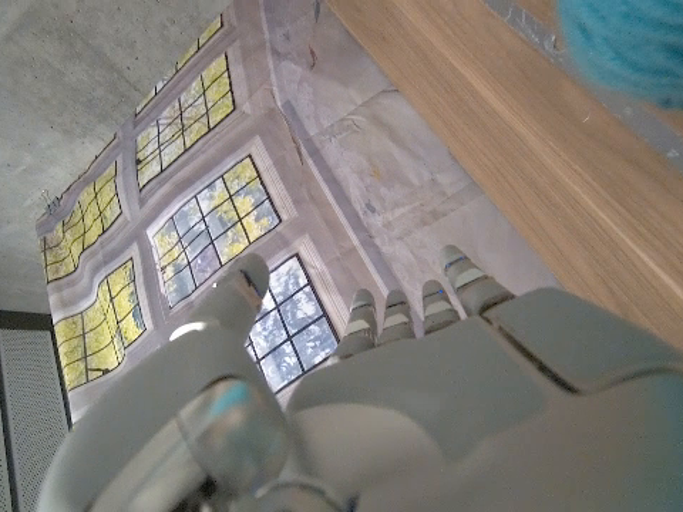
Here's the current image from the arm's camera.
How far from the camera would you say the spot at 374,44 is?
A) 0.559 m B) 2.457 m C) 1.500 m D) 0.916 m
A)
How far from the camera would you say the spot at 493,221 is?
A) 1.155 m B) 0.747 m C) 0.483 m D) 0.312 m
C)
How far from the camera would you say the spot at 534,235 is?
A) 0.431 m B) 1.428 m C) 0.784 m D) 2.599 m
A)
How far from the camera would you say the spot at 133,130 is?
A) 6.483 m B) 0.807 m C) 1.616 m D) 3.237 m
B)
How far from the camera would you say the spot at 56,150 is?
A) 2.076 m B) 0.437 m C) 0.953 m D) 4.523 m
C)
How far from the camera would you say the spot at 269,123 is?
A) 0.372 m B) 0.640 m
B)
